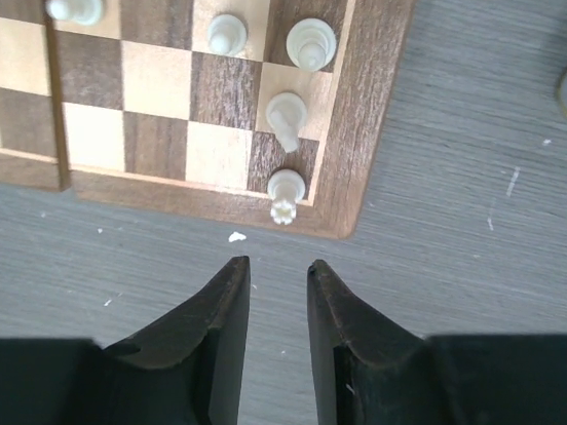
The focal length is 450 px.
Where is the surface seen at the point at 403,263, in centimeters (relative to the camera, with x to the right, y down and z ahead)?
(7.1, 3.0, 26.2)

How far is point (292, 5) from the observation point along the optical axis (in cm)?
17.4

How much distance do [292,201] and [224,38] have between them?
0.240ft

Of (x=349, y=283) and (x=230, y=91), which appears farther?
(x=349, y=283)

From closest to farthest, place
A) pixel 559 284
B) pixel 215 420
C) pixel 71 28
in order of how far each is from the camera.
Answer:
pixel 215 420 → pixel 71 28 → pixel 559 284

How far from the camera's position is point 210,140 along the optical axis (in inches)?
8.01

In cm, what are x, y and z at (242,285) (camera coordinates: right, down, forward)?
(-1.2, 2.1, 12.8)

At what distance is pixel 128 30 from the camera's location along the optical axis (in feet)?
0.597

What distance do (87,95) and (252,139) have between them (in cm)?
7.5

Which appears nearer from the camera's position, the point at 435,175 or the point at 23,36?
the point at 23,36

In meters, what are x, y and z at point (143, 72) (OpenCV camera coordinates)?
(-0.060, -0.060, 0.190)

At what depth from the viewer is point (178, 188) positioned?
0.217 metres

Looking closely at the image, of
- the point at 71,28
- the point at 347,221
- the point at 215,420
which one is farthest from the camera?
the point at 347,221

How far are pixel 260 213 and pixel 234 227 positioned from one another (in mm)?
41

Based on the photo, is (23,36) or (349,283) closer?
(23,36)

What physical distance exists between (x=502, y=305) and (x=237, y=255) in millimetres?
165

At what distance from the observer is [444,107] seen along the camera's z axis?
0.702 feet

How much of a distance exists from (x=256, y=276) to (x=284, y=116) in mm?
120

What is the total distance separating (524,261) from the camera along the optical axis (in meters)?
0.255

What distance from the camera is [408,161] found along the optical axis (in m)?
0.230

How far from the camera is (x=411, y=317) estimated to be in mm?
282

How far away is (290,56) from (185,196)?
0.084m

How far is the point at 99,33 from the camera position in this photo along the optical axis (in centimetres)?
18.4
